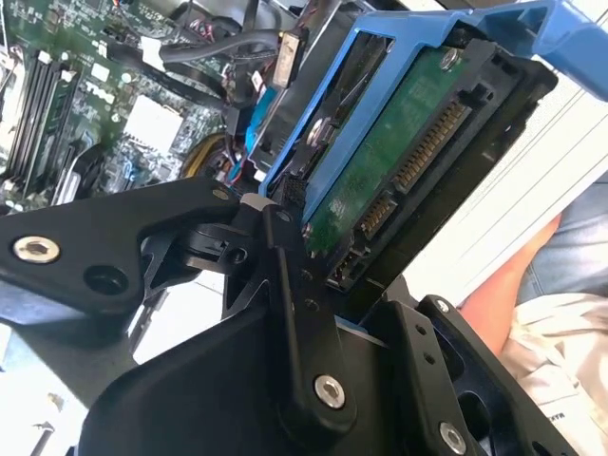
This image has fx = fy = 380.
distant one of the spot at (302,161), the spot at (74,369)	The spot at (302,161).
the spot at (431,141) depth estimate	9.2 centimetres.
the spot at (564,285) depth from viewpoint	69.3 centimetres.
